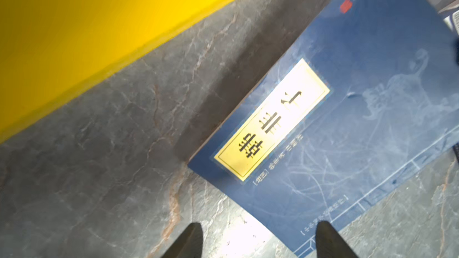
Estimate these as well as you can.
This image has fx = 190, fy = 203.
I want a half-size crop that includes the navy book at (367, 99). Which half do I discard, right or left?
left
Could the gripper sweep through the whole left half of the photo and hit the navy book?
no
